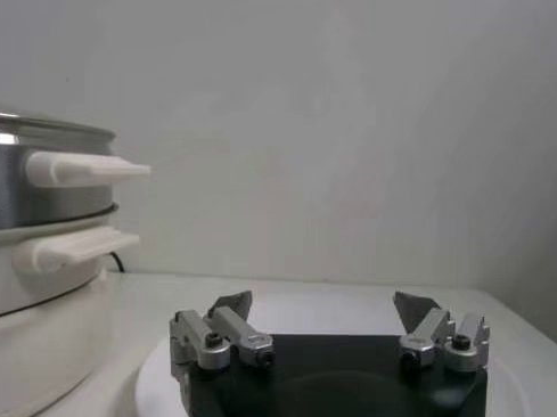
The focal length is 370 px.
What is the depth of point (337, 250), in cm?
63.9
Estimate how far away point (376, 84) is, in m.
0.604
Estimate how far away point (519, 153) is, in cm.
61.3
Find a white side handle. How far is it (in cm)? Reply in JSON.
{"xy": [56, 169], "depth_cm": 24.3}
